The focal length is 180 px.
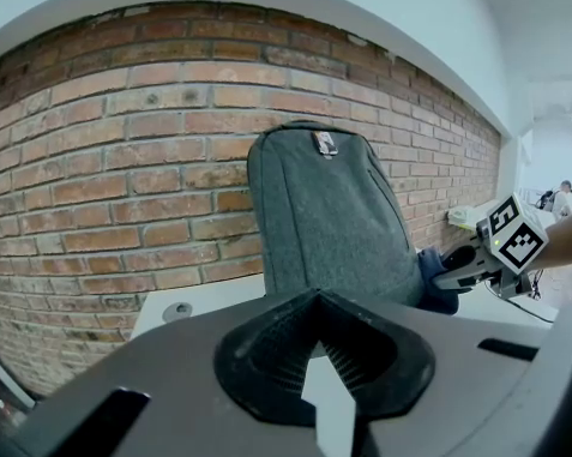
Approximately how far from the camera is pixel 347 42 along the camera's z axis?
0.34m

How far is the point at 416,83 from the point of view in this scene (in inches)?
17.62

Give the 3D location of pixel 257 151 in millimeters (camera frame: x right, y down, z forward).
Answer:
(-55, -137, 308)

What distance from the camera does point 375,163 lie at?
33.5 centimetres

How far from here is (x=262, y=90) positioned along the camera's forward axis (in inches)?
13.63

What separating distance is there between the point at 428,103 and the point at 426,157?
240mm

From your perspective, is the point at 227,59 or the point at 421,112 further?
the point at 421,112

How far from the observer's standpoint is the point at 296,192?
0.27 meters

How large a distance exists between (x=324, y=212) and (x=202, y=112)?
1.108 ft

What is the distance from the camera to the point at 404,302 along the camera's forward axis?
24.5 centimetres

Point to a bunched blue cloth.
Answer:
[443,299]

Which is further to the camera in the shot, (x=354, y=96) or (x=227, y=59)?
(x=354, y=96)

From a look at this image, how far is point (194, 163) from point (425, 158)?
0.81 metres

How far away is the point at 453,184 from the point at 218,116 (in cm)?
111.5

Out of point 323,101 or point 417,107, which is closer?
point 323,101

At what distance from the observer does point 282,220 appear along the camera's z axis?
25.0cm

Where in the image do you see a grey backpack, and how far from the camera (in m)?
(329, 221), 0.249 m

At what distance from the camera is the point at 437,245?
0.79 m

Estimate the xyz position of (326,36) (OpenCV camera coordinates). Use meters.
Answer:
(0.092, -0.526, 0.323)
